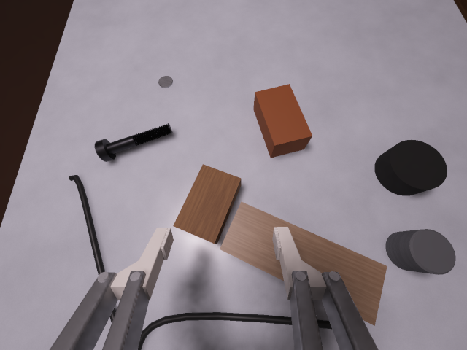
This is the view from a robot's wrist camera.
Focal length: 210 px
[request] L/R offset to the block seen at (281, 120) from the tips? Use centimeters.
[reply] Right 5.2 centimeters.
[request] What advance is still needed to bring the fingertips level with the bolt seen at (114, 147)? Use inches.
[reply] 4.2 inches.
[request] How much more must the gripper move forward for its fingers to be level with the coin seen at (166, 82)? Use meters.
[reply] 0.192 meters.
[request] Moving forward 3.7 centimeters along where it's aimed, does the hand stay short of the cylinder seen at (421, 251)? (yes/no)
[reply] No.
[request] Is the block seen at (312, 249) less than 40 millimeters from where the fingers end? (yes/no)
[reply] No.
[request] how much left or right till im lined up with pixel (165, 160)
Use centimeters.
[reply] Left 6.9 centimeters.
